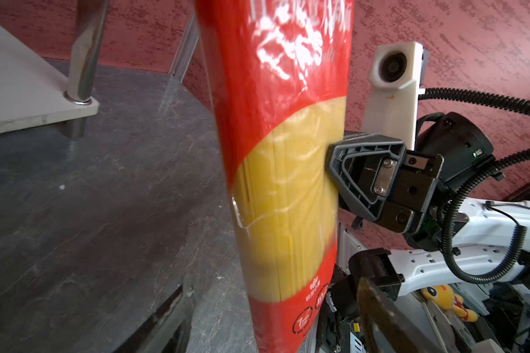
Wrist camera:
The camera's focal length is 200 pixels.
If a tag for the gripper must sit beside it facing away from the chrome post near (81,80), should it go on the gripper's left or right side?
=> Right
If the image were cropped to keep only x < width / 2, would the chrome post near (81,80) be cut out?
=> No
